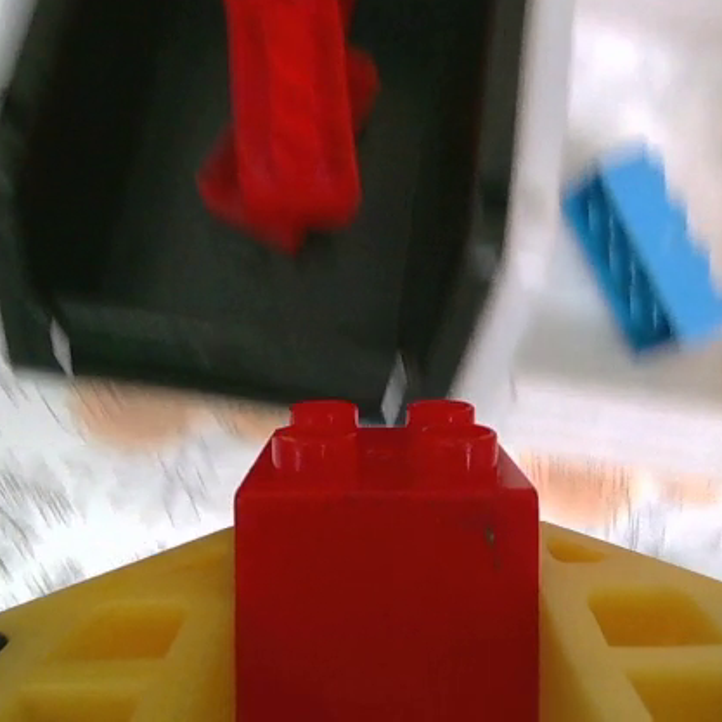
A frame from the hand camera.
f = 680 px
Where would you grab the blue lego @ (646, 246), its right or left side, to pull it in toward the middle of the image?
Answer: Left
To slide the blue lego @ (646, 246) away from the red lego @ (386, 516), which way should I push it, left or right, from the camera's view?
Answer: Right
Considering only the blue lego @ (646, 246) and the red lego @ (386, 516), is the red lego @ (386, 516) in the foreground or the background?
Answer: The foreground
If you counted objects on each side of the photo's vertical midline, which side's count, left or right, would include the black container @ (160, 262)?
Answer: Left
